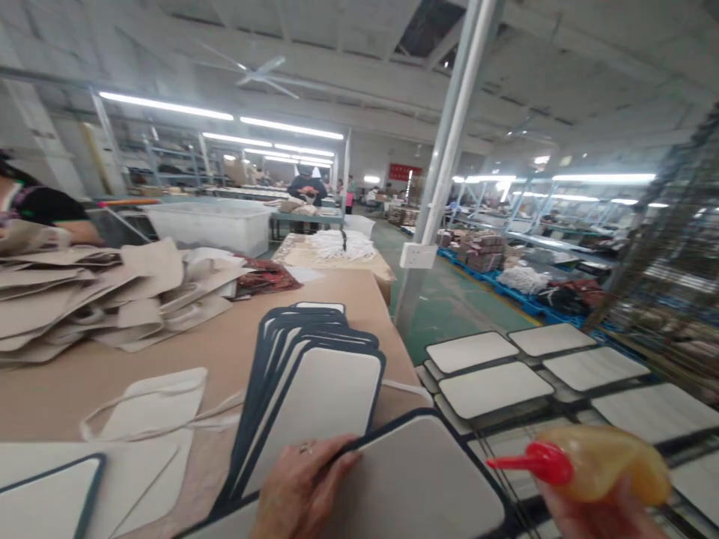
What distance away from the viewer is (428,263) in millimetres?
610

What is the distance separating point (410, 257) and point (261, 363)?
16.94 inches

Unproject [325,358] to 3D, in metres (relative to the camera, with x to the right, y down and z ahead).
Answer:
(-0.055, 0.203, 0.412)

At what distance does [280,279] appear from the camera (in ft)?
3.634

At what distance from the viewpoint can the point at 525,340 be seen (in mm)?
791

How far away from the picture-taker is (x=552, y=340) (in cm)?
77.7

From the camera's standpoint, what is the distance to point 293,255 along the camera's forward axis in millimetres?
1622

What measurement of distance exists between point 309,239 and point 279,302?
1.071 metres

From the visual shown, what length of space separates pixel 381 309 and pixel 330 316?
38.8 cm

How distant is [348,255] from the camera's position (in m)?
1.659

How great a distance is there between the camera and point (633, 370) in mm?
615

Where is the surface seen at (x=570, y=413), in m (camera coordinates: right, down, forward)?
(0.575, 0.527, 0.551)

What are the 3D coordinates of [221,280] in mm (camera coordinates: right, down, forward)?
(-475, 51, 917)

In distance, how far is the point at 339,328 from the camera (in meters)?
0.481

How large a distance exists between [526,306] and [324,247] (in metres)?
2.420

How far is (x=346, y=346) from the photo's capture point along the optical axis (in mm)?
433
